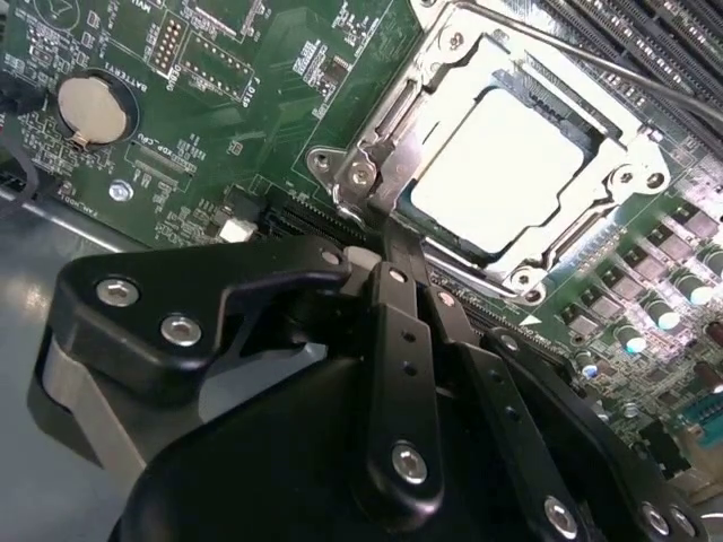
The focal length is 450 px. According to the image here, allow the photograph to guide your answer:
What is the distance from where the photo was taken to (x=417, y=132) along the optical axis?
0.134 m

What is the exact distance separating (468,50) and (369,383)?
0.097 metres

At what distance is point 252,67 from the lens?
132 millimetres

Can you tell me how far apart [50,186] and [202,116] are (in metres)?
0.059

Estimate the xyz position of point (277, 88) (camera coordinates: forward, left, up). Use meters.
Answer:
(0.135, 0.025, 0.055)

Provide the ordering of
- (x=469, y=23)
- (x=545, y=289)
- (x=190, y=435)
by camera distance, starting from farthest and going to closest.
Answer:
(x=545, y=289) → (x=469, y=23) → (x=190, y=435)

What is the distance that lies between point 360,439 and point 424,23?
0.366ft

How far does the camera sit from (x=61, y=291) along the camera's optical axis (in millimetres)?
68

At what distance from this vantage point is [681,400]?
201 mm

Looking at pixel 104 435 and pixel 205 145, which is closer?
pixel 104 435

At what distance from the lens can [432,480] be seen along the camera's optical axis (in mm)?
62

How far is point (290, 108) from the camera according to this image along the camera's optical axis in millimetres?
138

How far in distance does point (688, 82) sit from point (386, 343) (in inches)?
4.84

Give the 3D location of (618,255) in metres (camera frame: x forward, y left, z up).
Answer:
(0.163, -0.095, 0.005)

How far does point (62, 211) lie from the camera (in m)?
0.155

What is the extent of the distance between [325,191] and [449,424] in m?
0.093

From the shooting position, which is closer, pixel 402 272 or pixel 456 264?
pixel 402 272

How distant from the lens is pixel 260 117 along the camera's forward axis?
14.0 cm

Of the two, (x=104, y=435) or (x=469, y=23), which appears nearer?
(x=104, y=435)

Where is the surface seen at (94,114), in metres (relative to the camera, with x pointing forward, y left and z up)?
(0.134, 0.081, 0.047)

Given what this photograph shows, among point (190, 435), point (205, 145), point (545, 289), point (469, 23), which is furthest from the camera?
point (545, 289)

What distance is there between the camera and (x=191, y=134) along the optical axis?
0.469 ft

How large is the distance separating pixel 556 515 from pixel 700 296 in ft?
0.453
